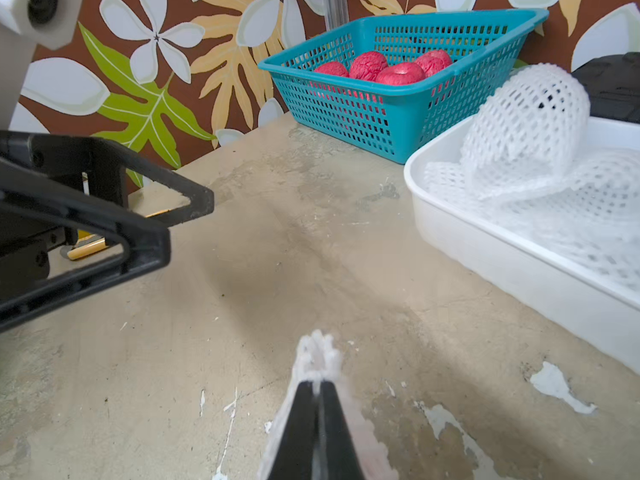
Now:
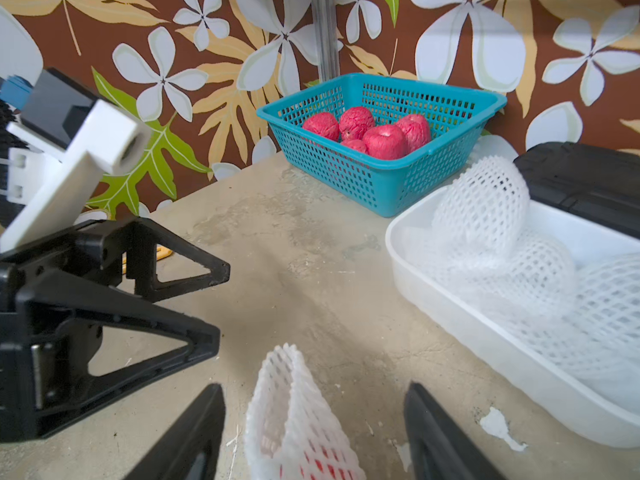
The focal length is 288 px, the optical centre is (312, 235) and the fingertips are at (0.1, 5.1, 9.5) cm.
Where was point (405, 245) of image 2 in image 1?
[428, 180]
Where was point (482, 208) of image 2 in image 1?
[529, 115]
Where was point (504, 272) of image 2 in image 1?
[562, 187]
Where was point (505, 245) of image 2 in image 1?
[562, 155]
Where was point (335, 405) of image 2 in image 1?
[348, 364]
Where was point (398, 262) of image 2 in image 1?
[420, 196]
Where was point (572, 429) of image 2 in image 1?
out of view
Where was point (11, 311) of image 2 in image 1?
out of view
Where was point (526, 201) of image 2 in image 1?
[586, 107]
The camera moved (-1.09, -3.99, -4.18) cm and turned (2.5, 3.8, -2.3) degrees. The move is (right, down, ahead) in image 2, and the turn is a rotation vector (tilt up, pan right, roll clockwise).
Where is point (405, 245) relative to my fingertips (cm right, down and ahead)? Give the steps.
Match in image 1: (428, 180)
Lens distortion: small, but non-square pixels can throw off triangulation
Depth: about 30.5 cm
Right of the camera: about 9.8 cm
Down from the camera: about 0.9 cm
Offset = (right, down, depth) - fingertips = (9.8, 0.9, 30.5) - (0.1, 5.1, 9.5) = (9.7, -4.2, 21.0) cm
Would closing now pinch that exact spot? no
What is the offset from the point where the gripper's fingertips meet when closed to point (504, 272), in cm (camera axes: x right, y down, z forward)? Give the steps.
Match in image 1: (562, 187)
Lens distortion: small, but non-square pixels can throw off triangulation
Depth: about 23.7 cm
Right of the camera: about 15.8 cm
Down from the camera: about 2.8 cm
Offset = (right, down, depth) - fingertips = (15.8, 2.8, 23.7) - (0.1, 5.1, 9.5) = (15.7, -2.3, 14.2) cm
Would closing now pinch that exact spot? no
